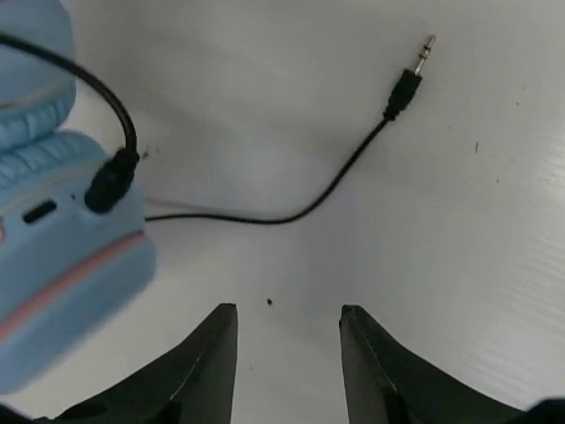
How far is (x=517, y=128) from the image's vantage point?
184 millimetres

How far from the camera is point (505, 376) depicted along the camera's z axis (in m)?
0.201

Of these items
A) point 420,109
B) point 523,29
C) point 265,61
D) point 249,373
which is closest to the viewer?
point 523,29

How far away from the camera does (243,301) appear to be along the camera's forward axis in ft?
0.822

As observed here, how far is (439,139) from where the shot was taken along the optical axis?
0.644ft

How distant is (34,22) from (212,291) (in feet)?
0.525

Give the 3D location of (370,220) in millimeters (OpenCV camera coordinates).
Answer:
(38, 4, 214)

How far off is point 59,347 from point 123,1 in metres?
0.180

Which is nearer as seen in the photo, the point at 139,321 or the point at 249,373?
the point at 249,373

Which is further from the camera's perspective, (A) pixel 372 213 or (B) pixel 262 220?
(B) pixel 262 220

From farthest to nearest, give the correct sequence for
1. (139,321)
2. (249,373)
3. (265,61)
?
(139,321)
(249,373)
(265,61)

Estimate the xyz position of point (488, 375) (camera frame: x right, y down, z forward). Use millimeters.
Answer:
(87, 69, 204)

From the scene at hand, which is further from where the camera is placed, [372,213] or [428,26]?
[372,213]

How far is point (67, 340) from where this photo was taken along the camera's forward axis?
0.447 ft

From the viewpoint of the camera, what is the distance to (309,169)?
22.3 cm

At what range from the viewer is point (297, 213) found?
9.00 inches

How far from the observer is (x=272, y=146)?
0.749ft

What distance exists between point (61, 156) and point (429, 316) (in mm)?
156

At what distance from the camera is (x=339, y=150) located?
21.5cm

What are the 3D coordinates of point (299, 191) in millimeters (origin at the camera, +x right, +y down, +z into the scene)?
(8, -9, 226)

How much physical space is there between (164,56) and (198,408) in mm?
199

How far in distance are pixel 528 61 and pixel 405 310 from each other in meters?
0.109

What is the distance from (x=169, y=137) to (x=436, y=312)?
5.96 inches
